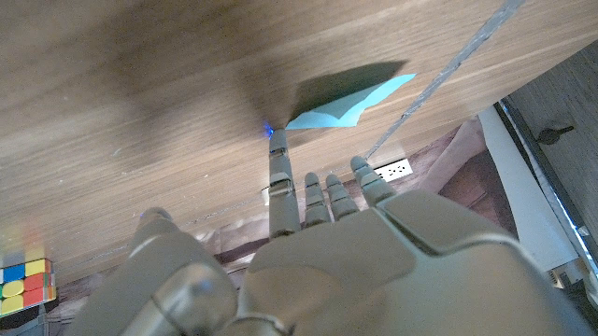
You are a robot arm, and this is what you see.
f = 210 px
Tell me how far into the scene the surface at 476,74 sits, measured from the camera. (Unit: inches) approximately 8.2 inches
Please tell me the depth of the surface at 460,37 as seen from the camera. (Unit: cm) approximately 14.0 centimeters
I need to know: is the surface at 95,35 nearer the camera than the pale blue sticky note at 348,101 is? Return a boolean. true
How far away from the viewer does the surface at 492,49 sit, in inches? approximately 6.7 inches
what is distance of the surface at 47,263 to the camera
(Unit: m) approximately 0.320 meters
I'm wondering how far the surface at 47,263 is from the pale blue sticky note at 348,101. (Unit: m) approximately 0.486 meters
